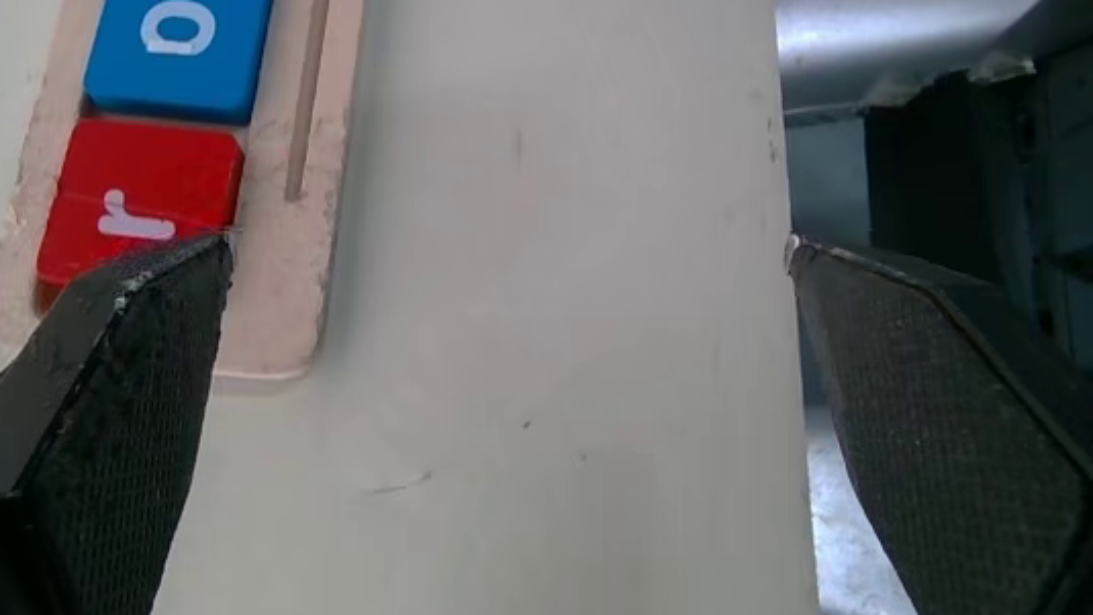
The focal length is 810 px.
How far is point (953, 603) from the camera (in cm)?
6.8
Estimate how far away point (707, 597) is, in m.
0.134
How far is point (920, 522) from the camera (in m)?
0.073
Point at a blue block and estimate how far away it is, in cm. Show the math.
Location: (182, 25)
Edges: (98, 30), (262, 47)
Size in pixels = √((262 − 98)² + (47 − 30)²) = 165 px
Physical size ≈ 3.2 cm
Depth = focal length × physical size / size in pixels = 810 × 3.2 / 165 = 15.7 cm
